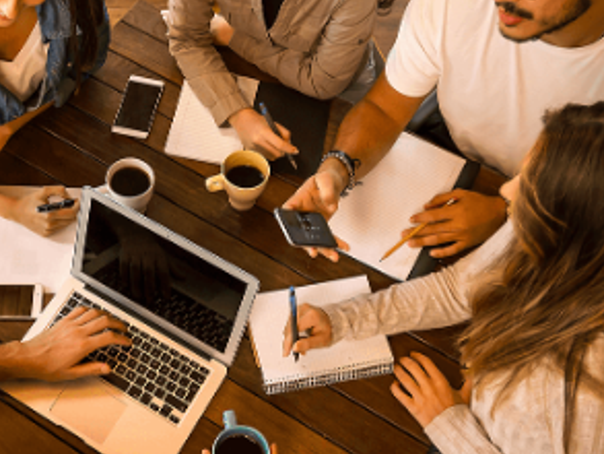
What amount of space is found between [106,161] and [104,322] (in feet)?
1.21

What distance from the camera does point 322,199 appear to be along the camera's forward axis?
5.17ft

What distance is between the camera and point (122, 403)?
1355 mm

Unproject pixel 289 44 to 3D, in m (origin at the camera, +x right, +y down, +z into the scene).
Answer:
(-0.03, -0.47, 1.95)

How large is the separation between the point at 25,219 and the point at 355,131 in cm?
72

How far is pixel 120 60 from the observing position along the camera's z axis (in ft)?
5.66

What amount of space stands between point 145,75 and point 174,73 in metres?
0.07

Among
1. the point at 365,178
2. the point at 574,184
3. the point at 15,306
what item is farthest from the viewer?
the point at 365,178

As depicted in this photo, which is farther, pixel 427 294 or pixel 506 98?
pixel 506 98

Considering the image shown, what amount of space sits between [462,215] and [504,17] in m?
0.40

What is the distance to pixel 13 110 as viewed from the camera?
167 centimetres

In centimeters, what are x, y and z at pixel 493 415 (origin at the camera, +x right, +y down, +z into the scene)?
(33, 33, 141)

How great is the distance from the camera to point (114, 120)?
1621 mm

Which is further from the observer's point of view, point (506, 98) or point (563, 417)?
point (506, 98)

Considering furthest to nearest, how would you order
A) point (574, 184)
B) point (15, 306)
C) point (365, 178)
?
1. point (365, 178)
2. point (15, 306)
3. point (574, 184)

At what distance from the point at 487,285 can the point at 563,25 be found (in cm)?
56

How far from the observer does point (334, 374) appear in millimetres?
1433

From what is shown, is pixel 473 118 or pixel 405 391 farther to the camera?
pixel 473 118

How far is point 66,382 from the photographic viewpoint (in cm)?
135

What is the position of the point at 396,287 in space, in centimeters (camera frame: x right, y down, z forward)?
(17, 11, 150)

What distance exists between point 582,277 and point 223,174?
0.68 metres

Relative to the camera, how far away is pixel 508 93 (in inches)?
69.6

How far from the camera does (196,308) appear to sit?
4.57ft
